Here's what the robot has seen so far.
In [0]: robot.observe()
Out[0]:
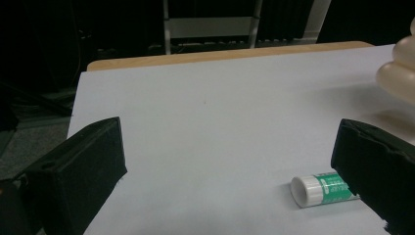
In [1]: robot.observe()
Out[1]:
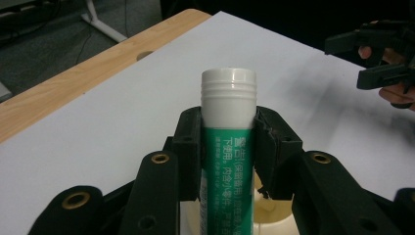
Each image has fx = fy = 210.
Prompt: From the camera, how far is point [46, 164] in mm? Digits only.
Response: 256

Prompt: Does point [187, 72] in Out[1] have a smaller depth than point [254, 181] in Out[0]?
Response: no

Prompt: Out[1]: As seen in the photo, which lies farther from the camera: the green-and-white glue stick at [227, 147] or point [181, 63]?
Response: point [181, 63]

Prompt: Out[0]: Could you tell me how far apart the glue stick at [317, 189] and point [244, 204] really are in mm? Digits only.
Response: 63

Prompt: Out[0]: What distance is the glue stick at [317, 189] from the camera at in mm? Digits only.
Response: 177

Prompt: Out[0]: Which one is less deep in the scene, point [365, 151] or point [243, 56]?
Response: point [365, 151]

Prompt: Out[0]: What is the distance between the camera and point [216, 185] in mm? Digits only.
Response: 202

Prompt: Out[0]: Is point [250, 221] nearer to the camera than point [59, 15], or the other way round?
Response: point [250, 221]

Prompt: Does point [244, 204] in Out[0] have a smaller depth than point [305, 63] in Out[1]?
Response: yes

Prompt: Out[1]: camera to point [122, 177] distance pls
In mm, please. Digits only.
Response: 254

